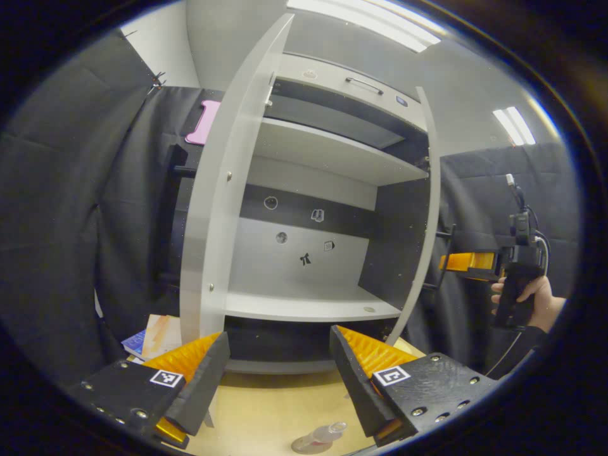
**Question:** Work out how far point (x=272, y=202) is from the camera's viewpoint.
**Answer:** 67.9 cm

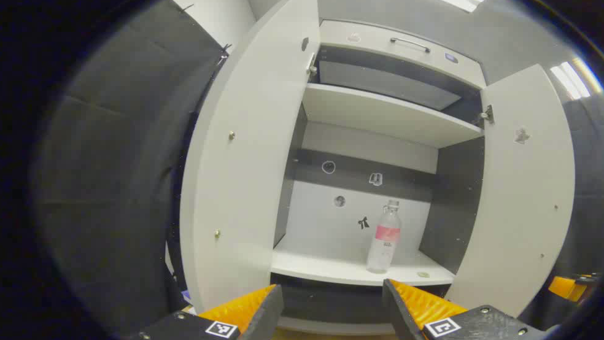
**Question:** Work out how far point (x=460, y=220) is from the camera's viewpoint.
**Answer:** 40.7 cm

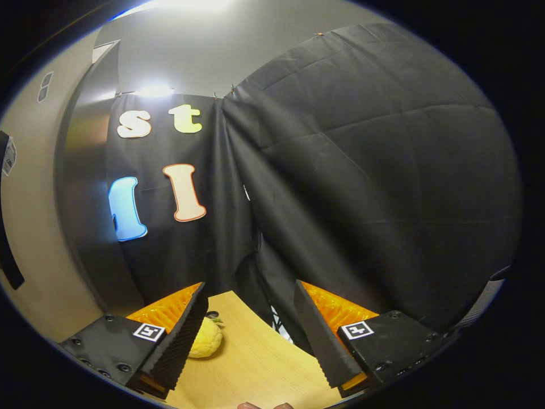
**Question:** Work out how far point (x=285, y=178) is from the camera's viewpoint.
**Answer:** 75.7 cm

